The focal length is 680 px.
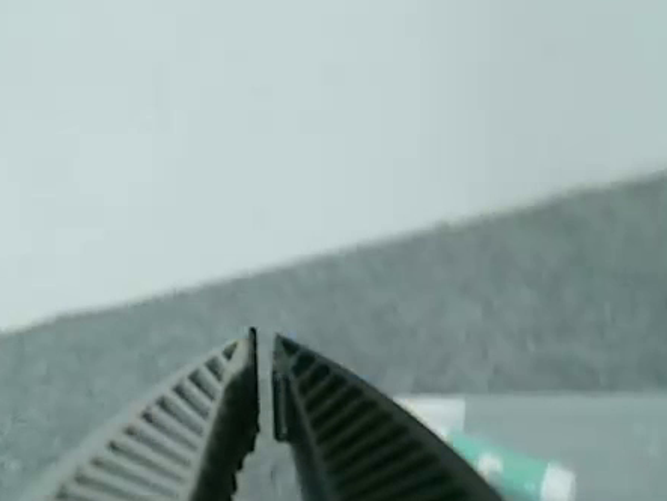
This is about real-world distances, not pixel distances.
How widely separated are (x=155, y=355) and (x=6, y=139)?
19.1cm

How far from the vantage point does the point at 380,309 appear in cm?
42.1

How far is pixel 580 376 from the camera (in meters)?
0.349

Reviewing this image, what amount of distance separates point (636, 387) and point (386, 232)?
245mm

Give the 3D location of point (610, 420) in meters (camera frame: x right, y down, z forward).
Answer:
(0.128, 0.079, 0.320)

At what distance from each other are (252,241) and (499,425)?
262mm

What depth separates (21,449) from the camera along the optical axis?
371mm

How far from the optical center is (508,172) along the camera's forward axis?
1.812 feet

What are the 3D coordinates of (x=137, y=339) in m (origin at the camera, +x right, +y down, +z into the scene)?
(-0.125, 0.057, 0.433)

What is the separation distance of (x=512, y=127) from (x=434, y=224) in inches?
4.17

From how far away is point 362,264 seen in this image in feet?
1.513

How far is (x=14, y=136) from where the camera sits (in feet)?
1.528

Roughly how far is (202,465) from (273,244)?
0.444m

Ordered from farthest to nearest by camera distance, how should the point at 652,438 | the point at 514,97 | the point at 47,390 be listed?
the point at 514,97, the point at 47,390, the point at 652,438

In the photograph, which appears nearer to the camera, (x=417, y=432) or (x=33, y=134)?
(x=417, y=432)

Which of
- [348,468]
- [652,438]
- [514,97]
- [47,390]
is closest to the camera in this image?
[348,468]

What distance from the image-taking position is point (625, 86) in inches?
21.03

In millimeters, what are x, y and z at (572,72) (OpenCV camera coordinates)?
(183, -136, 522)

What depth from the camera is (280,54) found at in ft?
1.576

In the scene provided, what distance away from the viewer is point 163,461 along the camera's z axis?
0.090 meters

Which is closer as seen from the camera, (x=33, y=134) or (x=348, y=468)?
(x=348, y=468)

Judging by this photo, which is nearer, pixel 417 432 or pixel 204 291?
pixel 417 432

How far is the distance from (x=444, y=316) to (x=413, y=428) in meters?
0.313
